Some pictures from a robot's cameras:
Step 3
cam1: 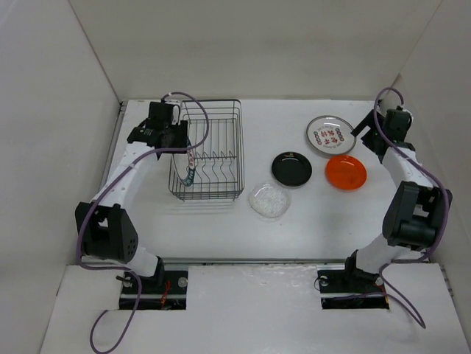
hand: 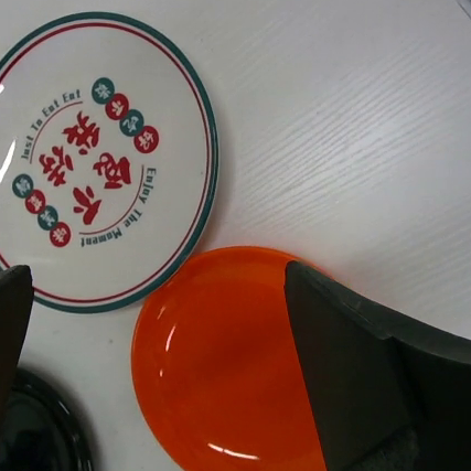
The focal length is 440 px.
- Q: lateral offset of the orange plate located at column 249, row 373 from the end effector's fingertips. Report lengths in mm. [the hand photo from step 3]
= right: 52
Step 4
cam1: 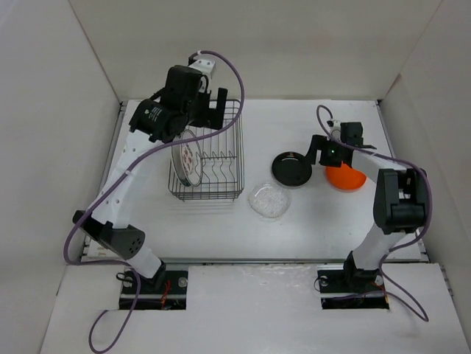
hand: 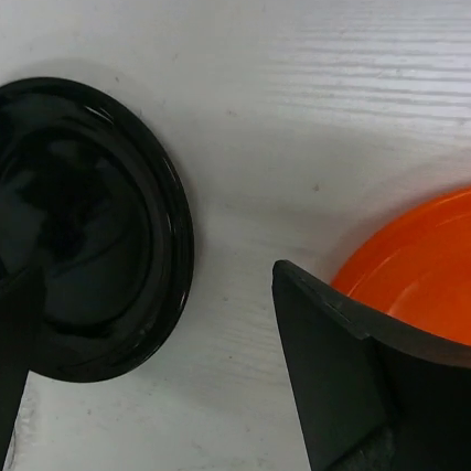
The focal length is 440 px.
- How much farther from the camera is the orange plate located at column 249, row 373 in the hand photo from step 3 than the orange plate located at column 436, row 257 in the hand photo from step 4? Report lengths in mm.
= 106
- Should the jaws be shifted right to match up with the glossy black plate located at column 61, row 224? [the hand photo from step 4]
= no
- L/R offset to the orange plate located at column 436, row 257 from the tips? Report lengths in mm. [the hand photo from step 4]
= right: 101
